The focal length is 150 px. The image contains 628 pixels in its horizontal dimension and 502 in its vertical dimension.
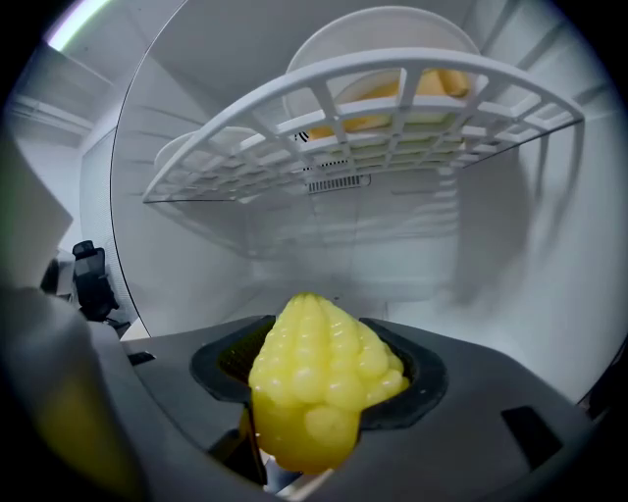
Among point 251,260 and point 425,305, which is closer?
point 425,305

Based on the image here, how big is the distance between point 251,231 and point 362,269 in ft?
0.68

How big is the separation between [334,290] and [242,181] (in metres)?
0.18

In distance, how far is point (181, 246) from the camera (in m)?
0.15

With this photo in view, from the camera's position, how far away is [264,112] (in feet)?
0.67

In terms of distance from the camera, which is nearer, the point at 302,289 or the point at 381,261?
the point at 381,261

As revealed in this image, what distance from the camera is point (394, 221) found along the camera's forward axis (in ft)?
0.58

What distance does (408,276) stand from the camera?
17.8 cm

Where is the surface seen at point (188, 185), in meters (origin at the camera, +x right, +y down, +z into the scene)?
(-0.136, -0.066, 0.124)

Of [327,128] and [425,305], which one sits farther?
[425,305]

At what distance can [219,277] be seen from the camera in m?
0.21

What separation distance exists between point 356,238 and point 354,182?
0.08m

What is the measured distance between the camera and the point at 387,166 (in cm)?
14.1

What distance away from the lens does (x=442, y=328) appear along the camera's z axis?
0.10 m

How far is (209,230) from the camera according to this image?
0.646ft

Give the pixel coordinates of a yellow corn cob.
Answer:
[319, 387]

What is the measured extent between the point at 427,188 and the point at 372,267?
127mm

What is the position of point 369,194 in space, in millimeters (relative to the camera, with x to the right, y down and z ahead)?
(72, -70, 184)
